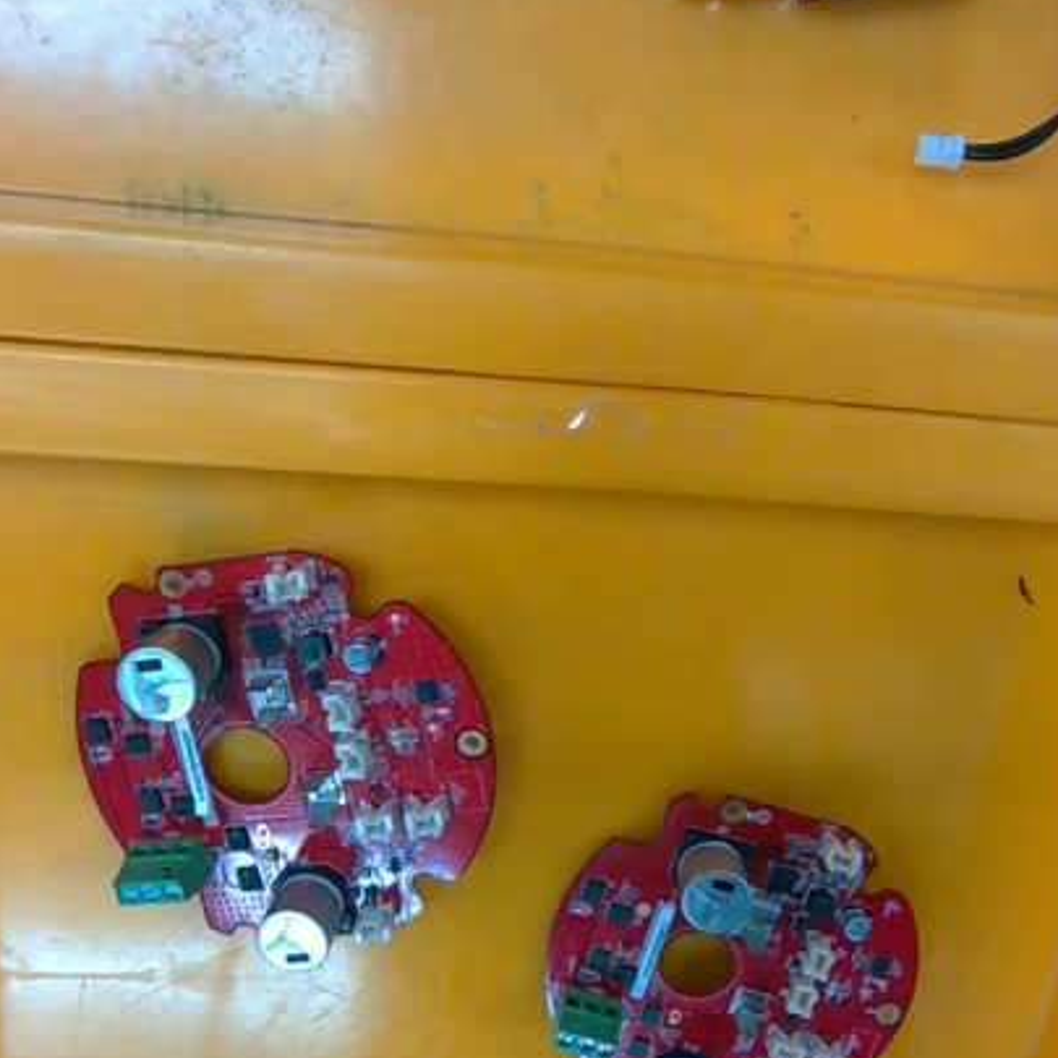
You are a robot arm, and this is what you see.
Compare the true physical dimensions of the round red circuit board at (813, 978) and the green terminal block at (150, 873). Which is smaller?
green terminal block

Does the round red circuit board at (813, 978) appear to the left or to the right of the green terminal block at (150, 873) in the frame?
right

